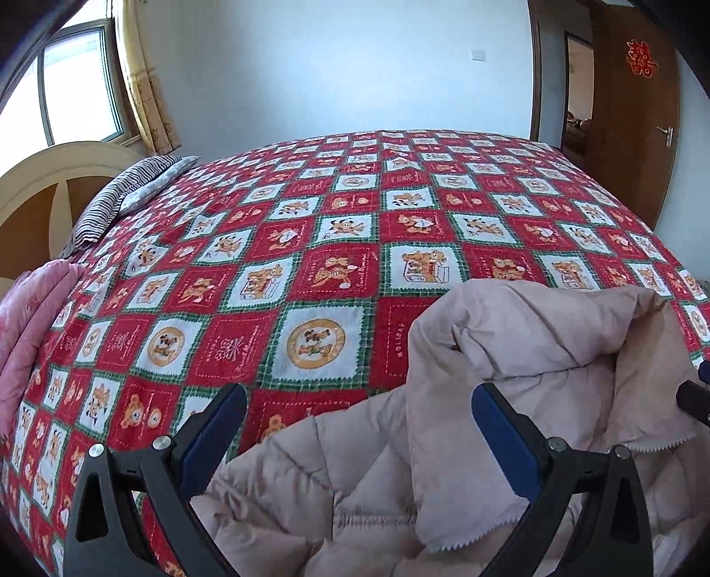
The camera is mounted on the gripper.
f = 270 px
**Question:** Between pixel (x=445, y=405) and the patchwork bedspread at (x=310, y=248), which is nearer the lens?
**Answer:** pixel (x=445, y=405)

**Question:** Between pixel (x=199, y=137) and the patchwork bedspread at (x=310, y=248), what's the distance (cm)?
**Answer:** 202.2 cm

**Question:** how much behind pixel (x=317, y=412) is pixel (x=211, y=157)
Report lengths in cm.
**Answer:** 145.7 cm

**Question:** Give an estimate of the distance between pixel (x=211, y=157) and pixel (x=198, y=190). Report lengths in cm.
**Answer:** 142.1 cm

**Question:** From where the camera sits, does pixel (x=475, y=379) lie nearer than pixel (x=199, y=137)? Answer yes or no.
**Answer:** yes

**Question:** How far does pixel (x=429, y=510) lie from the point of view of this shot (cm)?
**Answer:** 10.0 cm

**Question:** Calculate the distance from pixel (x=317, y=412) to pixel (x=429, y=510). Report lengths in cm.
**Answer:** 11.1 cm

